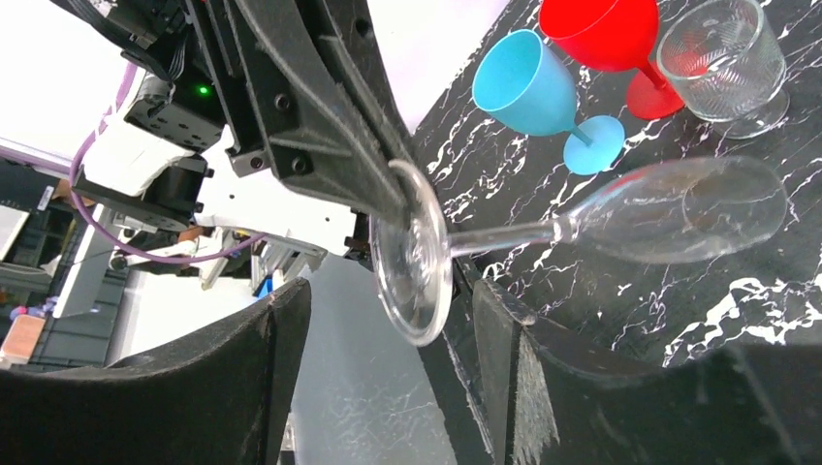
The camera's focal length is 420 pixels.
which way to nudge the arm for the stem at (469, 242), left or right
That's right.
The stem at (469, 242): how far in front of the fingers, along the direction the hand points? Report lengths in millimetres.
Approx. 20 millimetres.
